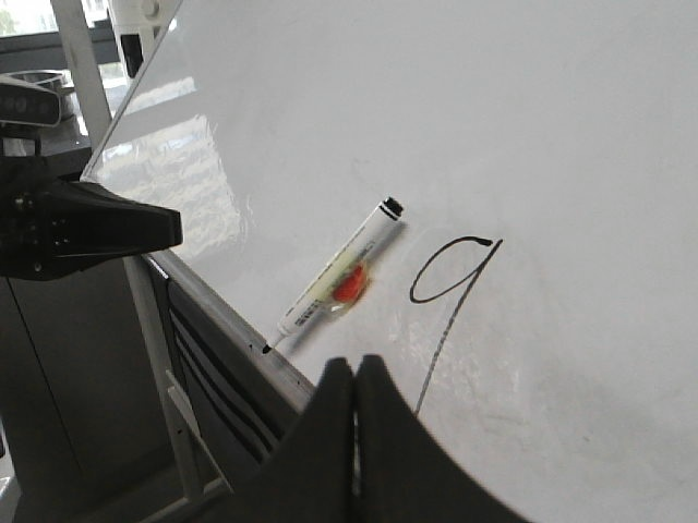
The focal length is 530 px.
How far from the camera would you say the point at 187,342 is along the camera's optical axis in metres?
0.71

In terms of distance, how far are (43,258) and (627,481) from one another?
1.023ft

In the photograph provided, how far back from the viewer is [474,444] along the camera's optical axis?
269 mm

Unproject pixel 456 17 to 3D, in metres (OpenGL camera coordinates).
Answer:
(0.073, 0.165, -0.382)

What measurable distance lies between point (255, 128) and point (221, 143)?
0.184 feet

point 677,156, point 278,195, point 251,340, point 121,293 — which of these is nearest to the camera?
point 677,156

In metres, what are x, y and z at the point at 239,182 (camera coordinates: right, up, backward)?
(-0.109, 0.065, -0.512)

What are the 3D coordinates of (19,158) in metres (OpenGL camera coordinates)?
(-0.197, 0.054, -0.317)

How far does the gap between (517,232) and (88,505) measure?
1.34 metres

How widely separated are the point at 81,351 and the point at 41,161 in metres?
0.92

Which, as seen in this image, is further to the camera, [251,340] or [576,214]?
[251,340]

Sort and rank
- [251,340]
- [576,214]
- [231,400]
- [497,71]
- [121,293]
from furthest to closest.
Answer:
[121,293]
[231,400]
[251,340]
[497,71]
[576,214]

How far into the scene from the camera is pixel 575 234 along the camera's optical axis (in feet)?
0.89

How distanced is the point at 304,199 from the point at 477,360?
20.7 cm

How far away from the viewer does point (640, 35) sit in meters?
0.28

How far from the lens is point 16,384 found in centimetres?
107.3

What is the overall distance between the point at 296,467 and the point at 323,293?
27.9 centimetres

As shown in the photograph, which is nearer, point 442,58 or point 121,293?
point 442,58

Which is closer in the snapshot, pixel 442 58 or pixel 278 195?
pixel 442 58

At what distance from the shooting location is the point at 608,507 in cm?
22.2

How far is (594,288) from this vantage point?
257 mm

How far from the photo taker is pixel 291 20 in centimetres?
54.2

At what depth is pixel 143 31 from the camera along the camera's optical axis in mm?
1148
